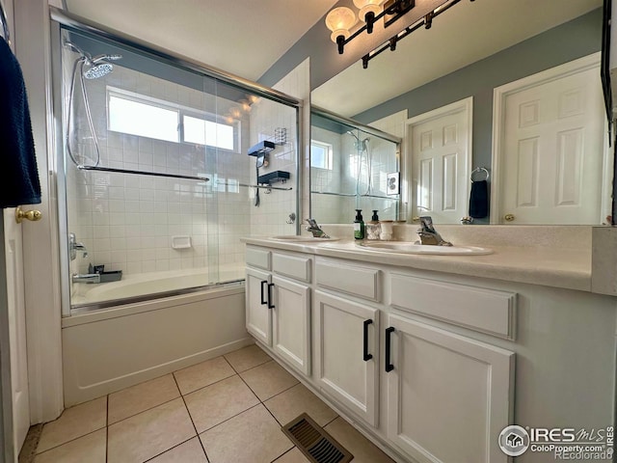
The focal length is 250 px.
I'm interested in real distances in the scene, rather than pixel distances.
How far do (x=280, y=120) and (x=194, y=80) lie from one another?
0.79 meters

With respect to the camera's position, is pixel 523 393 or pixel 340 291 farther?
pixel 340 291

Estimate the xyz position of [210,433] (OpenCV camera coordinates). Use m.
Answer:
(-0.45, 0.92, 1.14)

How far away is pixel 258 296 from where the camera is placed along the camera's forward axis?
1.64 m

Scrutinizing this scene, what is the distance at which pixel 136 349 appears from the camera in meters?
1.50

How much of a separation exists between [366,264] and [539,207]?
2.34ft

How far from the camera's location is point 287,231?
2.26 m

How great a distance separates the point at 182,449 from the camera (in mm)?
1060

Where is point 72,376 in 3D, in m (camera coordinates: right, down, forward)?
(-1.25, 0.77, 1.32)

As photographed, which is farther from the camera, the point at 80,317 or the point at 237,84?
the point at 237,84

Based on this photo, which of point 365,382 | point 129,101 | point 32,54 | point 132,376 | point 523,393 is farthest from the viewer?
point 129,101

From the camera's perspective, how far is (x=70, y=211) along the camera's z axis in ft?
4.99

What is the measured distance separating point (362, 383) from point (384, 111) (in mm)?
1472

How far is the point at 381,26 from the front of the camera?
153cm

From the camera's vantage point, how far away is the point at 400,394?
2.78 ft

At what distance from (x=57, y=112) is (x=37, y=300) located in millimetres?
937

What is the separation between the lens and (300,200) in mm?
2162

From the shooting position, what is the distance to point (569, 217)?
2.97 ft

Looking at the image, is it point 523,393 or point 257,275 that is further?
point 257,275

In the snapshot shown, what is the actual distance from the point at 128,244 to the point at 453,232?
263cm

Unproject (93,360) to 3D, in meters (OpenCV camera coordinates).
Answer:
(-1.18, 0.71, 1.37)

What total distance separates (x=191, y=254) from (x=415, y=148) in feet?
7.43

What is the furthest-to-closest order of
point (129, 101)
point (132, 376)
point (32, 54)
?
point (129, 101) > point (132, 376) > point (32, 54)
